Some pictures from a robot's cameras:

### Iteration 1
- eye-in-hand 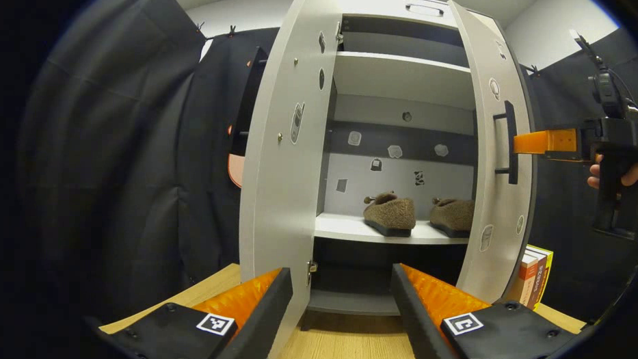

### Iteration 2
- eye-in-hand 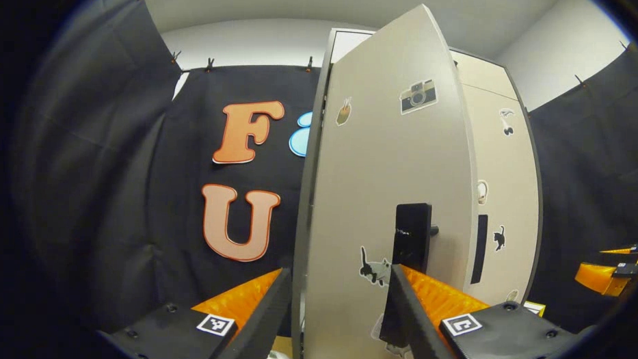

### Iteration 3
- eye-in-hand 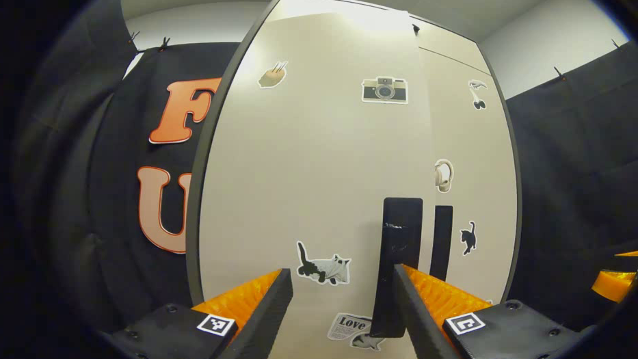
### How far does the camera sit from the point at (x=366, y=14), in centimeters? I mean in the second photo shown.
Roughly 133.4 cm from the viewpoint.

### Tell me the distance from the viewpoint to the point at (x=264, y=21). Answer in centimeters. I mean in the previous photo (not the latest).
Depth: 145.4 cm.

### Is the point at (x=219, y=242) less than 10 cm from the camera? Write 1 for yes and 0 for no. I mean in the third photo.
0

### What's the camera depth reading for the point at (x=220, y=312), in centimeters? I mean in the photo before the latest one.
Looks like 8.1 cm.

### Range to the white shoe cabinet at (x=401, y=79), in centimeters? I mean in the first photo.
The white shoe cabinet at (x=401, y=79) sits about 56.2 cm away.

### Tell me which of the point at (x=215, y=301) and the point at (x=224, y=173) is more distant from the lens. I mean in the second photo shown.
The point at (x=224, y=173).

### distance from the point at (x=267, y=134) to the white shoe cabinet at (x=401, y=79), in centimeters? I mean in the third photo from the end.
Looks like 56.3 cm.

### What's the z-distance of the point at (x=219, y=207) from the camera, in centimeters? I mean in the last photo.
Depth: 24.0 cm.

